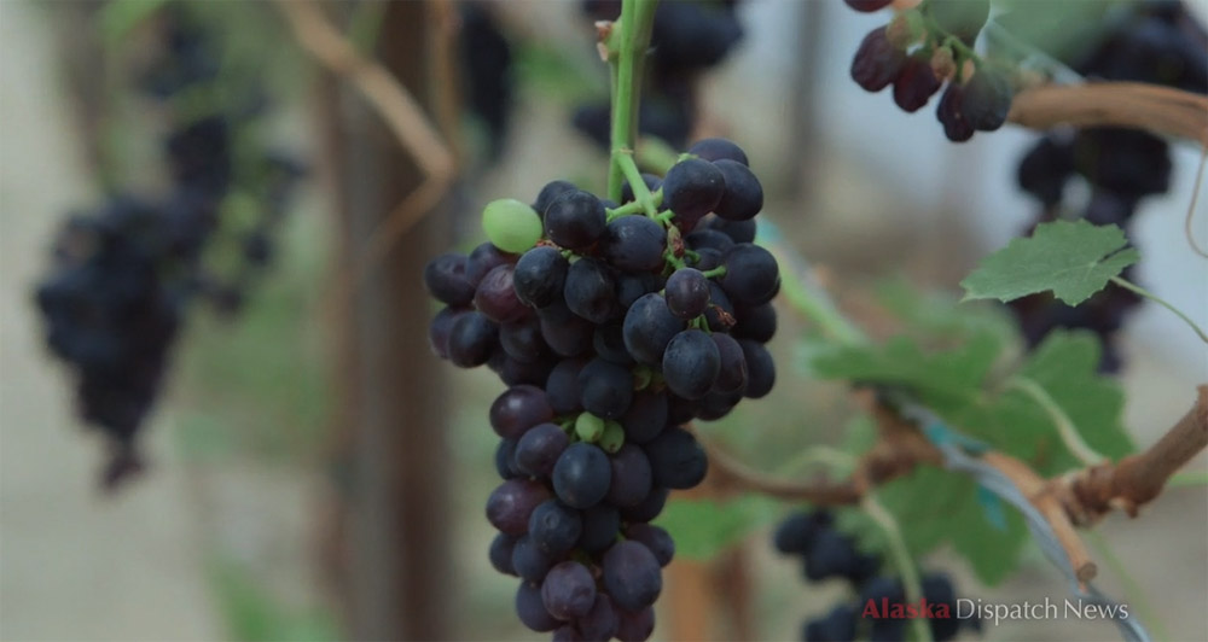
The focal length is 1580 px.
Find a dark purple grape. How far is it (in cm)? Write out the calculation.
Position in the image: (650, 328)
Endpoints: (644, 362), (655, 293)
Size in the image = sqrt((655 - 644)**2 + (362 - 293)**2) = 70 px
True size ~ 1.9 cm
Depth = focal length * true size / size in the image = 1580 * 1.9 / 70 = 42.9 cm
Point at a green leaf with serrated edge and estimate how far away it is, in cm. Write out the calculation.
Position in the image: (1053, 263)
Endpoints: (960, 284), (1136, 250)
Size in the image = sqrt((1136 - 960)**2 + (284 - 250)**2) = 179 px
True size ~ 5.5 cm
Depth = focal length * true size / size in the image = 1580 * 5.5 / 179 = 48.5 cm
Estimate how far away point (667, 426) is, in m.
0.483
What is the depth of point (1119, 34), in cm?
67.1
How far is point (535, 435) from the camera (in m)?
0.470
